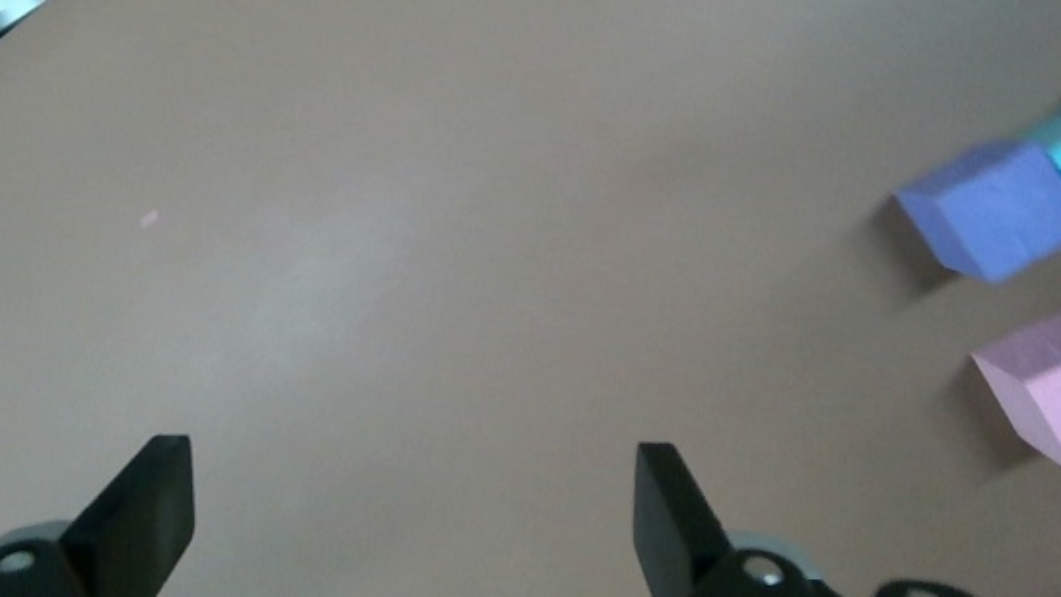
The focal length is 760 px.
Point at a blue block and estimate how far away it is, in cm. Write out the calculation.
Location: (997, 209)
Edges: (963, 156), (1025, 266)
Span in the image = sqrt((1025 - 963)**2 + (266 - 156)**2) = 126 px
Actual span ~ 7.2 cm
Depth = focal length * actual span / span in the image = 760 * 7.2 / 126 = 43.4 cm
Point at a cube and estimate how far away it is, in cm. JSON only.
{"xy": [1050, 139], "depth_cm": 42.0}
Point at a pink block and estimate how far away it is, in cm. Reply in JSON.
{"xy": [1028, 368], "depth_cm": 44.3}
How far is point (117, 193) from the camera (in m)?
0.575
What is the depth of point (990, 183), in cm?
42.5
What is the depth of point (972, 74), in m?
0.476
